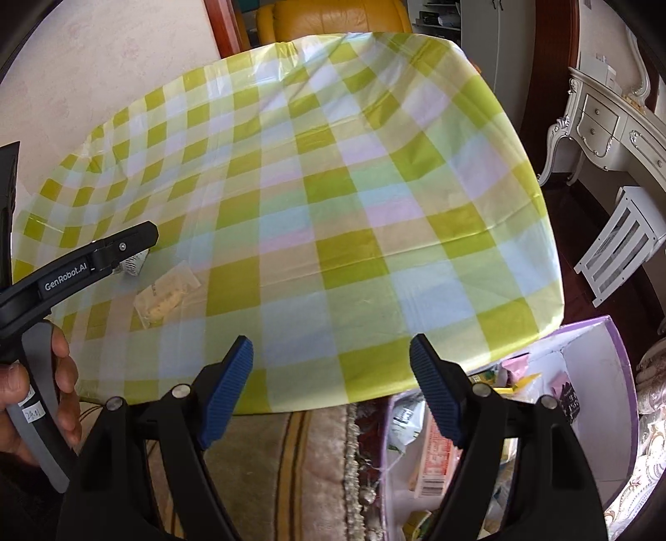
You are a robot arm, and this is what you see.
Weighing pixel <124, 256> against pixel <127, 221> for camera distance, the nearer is pixel <124, 256>.
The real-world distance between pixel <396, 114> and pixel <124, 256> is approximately 0.347 meters.
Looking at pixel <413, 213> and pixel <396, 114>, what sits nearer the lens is pixel <413, 213>.
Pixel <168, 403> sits 0.063 meters from the camera.
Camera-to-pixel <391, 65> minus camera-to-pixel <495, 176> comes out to 0.094 meters.
